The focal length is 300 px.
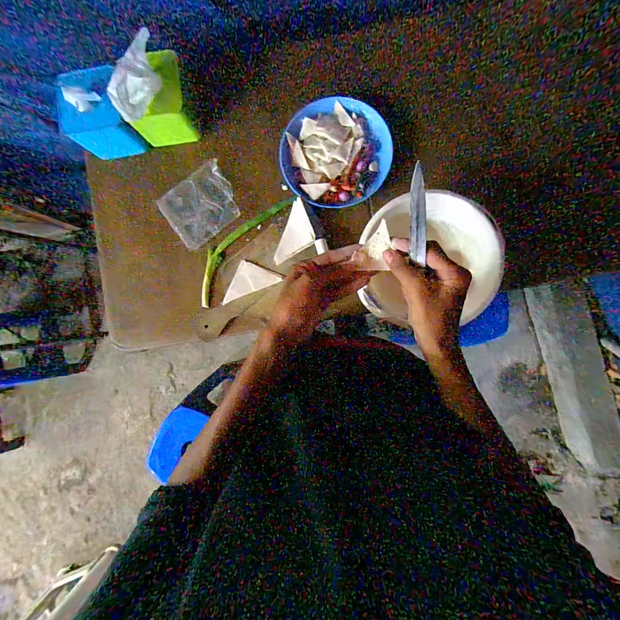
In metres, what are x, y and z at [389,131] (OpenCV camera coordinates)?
(0.159, -0.357, 0.591)

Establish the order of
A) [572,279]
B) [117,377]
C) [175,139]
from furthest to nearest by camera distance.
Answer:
[117,377]
[175,139]
[572,279]

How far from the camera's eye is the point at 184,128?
26.63 inches

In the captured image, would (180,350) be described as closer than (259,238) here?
No

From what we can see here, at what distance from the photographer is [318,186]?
23.95 inches

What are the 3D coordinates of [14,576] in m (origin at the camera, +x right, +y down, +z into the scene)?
(-1.481, 1.339, 1.488)

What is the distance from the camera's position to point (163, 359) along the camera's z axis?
1.342m

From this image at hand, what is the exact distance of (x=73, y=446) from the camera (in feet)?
4.796

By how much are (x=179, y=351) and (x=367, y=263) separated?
1237 mm

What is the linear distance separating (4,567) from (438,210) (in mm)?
2506

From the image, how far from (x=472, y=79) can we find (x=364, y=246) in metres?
0.404

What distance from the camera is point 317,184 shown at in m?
0.609

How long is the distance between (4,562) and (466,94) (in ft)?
8.624

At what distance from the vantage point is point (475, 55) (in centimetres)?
48.7

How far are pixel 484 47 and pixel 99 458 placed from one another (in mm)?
2012

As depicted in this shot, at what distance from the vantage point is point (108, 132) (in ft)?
1.921

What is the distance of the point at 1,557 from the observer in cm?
147.7

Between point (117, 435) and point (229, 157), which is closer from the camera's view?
point (229, 157)

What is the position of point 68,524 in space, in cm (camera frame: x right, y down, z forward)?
(-121.0, 107.9, 148.8)

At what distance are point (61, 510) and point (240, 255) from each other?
177.1 cm

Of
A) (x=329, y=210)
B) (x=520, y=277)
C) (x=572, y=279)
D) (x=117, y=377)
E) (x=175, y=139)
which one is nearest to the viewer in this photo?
(x=572, y=279)

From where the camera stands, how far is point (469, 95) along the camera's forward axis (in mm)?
510
